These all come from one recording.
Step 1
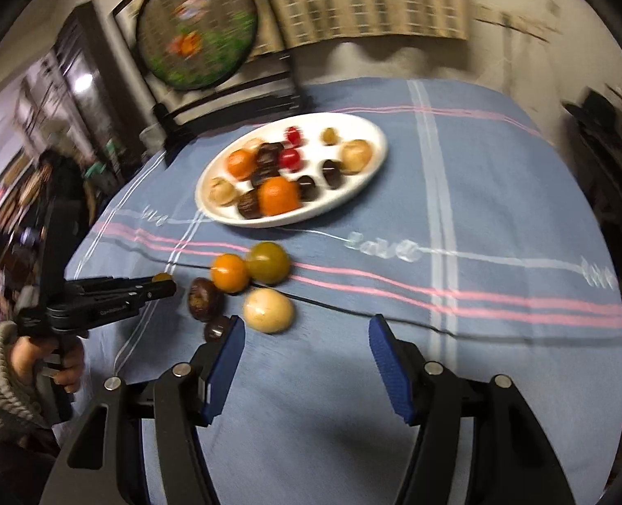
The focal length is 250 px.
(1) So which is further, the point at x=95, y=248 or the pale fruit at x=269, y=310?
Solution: point at x=95, y=248
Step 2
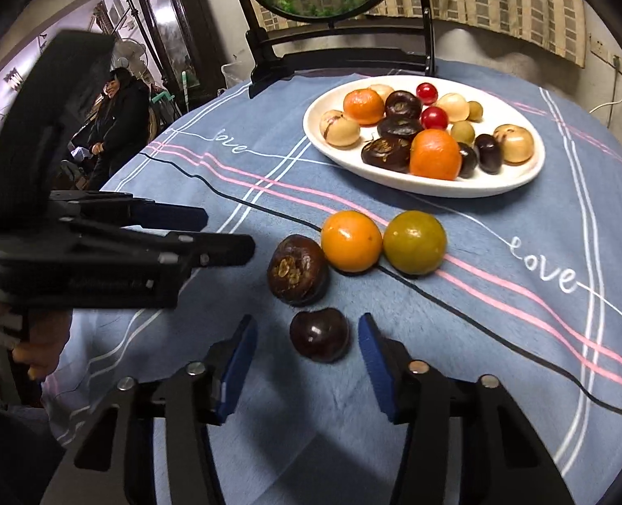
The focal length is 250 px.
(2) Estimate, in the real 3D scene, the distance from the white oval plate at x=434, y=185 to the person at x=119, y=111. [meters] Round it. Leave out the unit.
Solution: 1.89
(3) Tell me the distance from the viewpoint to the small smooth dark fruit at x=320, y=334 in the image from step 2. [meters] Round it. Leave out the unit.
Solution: 0.12
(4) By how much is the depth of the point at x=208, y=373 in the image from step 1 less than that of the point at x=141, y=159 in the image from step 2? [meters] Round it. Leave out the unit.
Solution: 0.31
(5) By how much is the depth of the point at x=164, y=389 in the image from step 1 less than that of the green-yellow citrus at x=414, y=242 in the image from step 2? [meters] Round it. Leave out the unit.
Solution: 0.07
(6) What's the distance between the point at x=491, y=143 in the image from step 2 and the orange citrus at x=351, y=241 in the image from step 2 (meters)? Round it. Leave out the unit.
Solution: 0.16
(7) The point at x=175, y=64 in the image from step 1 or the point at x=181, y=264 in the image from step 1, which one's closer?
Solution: point at x=181, y=264 in the image from step 1
